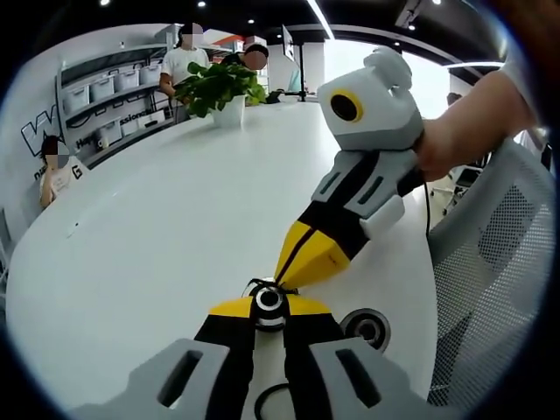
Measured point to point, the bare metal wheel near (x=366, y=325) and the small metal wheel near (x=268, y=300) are 74 millimetres apart.
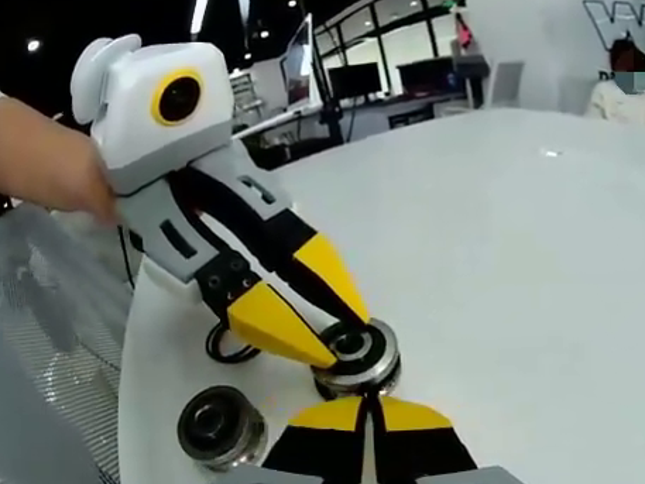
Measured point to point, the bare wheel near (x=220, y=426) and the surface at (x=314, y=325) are 86 millimetres apart.
